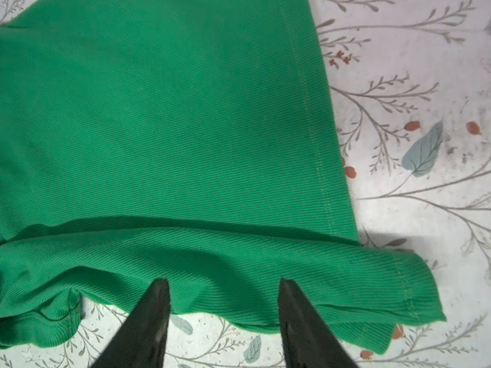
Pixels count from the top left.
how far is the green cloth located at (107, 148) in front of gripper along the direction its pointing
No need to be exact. 5 in forward.
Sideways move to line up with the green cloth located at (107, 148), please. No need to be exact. Around 4 in to the left.
